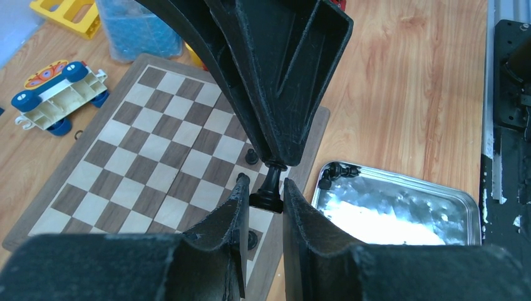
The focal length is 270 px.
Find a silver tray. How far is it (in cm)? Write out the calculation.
Location: (393, 209)
Edges: (315, 193), (480, 230)
Apparent span = sqrt((480 - 315)**2 + (230 - 193)**2) = 169 px
Physical span ~ 19.3 cm
Depth = focal length * physical span / apparent span = 270 * 19.3 / 169 = 30.8 cm
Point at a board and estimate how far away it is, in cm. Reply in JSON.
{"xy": [144, 175], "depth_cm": 31.7}
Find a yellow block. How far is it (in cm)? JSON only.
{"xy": [85, 25], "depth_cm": 43.0}
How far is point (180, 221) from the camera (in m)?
0.295
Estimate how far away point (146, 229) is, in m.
0.292
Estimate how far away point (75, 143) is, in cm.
33.7
